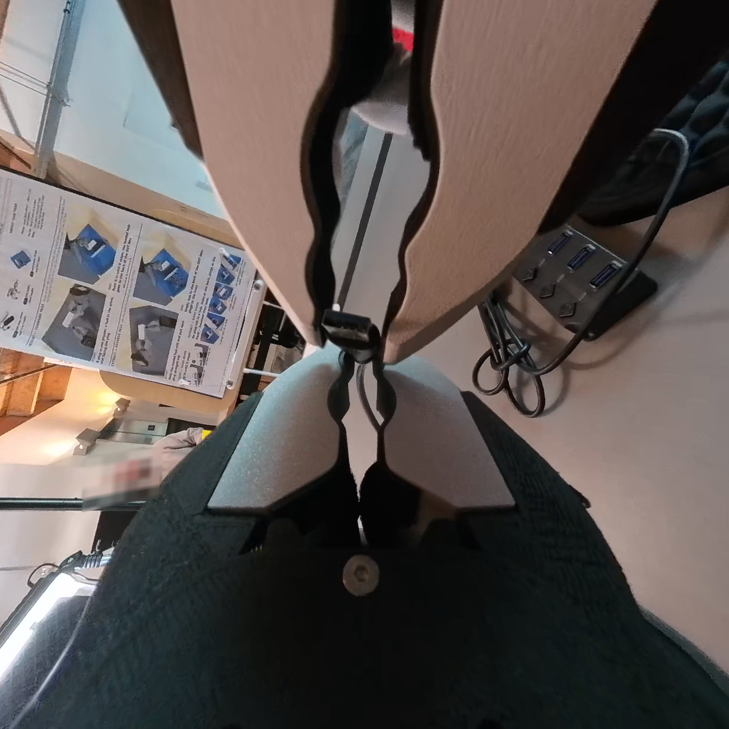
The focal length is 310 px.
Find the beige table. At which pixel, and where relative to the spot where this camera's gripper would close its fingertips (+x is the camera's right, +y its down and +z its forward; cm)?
[631,493], offset (14.2, 7.8, 1.8)

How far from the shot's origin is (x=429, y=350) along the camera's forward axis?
13.26 inches

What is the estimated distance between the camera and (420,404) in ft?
0.294

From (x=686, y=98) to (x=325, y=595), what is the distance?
279 mm

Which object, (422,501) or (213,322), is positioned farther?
(213,322)

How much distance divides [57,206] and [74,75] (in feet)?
16.157

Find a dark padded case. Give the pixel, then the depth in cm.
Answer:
[694,130], 16.0 cm

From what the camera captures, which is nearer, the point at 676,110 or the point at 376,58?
the point at 376,58

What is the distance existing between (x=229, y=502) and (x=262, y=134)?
7.2 cm

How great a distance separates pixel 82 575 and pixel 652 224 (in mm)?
1053

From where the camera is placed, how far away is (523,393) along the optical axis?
230 millimetres

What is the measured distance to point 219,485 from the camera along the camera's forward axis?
0.222ft

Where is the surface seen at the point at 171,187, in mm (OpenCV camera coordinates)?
(-2476, -2276, 3930)

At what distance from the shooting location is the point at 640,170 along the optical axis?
0.178m

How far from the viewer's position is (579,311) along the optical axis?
0.613 feet

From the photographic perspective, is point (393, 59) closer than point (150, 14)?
No

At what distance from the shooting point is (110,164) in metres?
3.647

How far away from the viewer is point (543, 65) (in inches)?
1.68

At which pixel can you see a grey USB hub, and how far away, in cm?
(572,284), 19.5 cm

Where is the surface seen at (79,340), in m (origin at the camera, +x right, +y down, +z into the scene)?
(-0.501, -0.042, 0.537)
